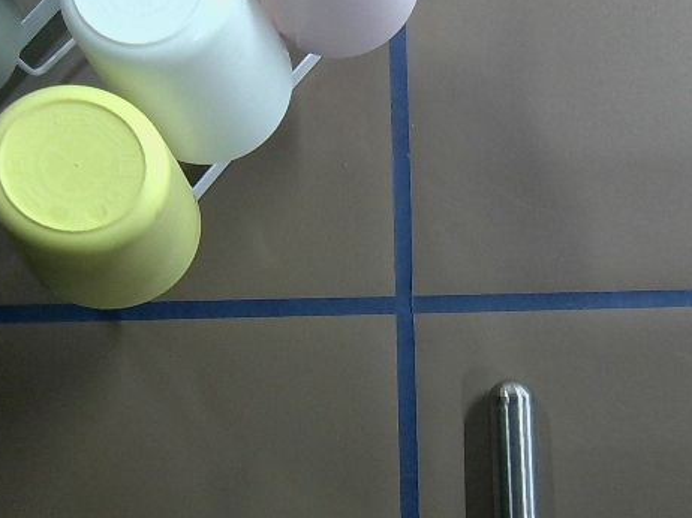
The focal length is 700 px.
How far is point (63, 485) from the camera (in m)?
0.368
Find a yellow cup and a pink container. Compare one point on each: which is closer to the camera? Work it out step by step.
Yellow cup: pixel (87, 190), depth ≈ 22.4 cm
Pink container: pixel (337, 0), depth ≈ 27.4 cm
Compare the depths: 22.4 < 27.4
Answer: yellow cup
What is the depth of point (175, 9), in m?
0.226
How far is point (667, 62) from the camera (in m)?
0.399
